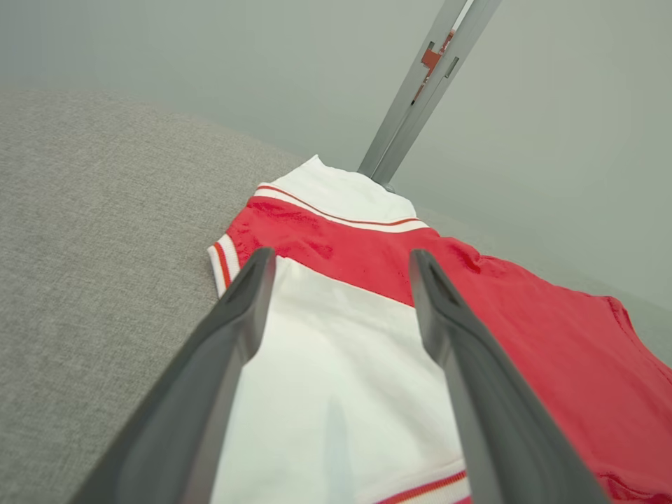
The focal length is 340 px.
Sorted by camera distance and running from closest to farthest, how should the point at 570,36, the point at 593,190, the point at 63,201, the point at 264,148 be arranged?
the point at 63,201 < the point at 264,148 < the point at 570,36 < the point at 593,190

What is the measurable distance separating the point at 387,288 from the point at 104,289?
170mm

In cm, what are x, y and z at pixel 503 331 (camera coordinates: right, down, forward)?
(12.9, 6.1, 26.3)

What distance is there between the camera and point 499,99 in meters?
0.59

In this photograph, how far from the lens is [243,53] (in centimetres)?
56.3

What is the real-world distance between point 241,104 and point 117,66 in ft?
0.74

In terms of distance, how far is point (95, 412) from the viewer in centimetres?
13.0

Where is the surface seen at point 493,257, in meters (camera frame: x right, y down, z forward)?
(0.153, 0.004, 0.331)

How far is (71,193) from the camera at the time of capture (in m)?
0.20

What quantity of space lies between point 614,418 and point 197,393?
1.019ft

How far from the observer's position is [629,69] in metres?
0.55

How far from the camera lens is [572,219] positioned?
2.455 ft

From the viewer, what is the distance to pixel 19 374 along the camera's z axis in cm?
12.8

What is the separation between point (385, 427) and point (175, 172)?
220 millimetres

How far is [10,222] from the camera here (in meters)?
0.17

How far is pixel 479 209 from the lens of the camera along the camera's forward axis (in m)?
0.74

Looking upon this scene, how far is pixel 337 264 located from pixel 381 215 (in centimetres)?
9.9

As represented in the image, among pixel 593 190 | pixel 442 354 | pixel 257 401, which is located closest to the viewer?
pixel 442 354

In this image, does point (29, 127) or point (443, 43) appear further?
point (443, 43)

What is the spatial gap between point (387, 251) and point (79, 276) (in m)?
0.20

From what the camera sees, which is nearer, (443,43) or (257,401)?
(257,401)

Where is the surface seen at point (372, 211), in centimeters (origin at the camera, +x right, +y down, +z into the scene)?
(3.5, -3.9, 31.8)

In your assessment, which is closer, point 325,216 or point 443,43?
point 325,216
